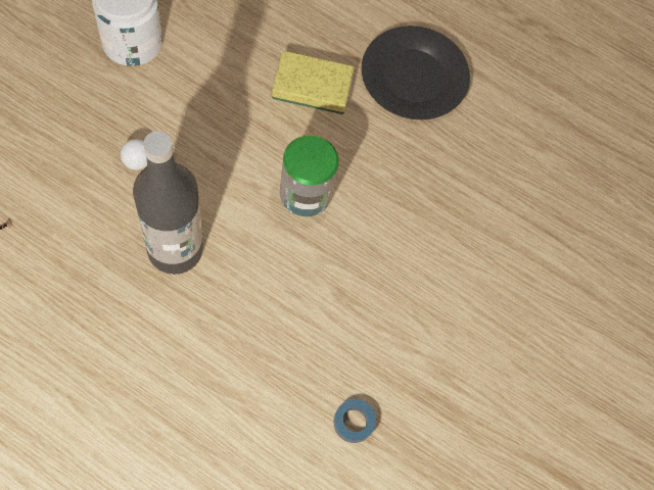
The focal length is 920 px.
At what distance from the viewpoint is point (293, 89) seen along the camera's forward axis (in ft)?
4.40

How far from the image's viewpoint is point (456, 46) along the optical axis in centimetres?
141.1

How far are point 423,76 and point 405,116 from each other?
8.6 centimetres

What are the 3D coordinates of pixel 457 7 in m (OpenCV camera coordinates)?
(0.206, -0.376, 1.456)

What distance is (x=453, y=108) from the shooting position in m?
1.37

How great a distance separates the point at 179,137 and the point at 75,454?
0.46 m

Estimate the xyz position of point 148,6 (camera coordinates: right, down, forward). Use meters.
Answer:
(-0.244, -0.327, 1.264)

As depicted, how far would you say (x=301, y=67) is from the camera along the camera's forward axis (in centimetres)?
135.7

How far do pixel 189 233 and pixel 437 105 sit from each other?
450 mm

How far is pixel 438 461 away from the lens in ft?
3.88

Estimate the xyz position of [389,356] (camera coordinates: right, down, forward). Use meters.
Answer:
(0.084, 0.149, 1.230)

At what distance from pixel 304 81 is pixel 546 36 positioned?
15.85 inches

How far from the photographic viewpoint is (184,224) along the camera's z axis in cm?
110.6

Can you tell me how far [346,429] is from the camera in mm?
1169

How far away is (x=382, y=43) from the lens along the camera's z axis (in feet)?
4.60

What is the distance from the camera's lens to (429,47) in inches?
55.63

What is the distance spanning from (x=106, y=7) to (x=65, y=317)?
16.69 inches

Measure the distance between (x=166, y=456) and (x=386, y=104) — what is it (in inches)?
23.32
